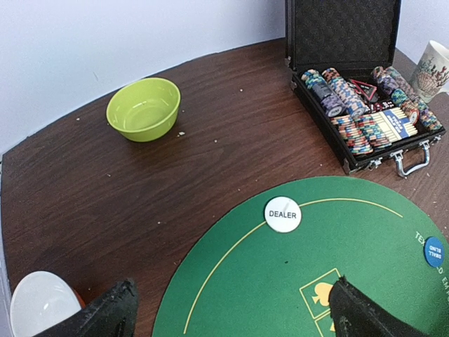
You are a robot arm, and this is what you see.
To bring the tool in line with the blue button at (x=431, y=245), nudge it right.
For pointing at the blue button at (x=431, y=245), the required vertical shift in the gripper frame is down.
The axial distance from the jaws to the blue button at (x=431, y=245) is 138 mm.
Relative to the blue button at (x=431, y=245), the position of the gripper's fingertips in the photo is lower.
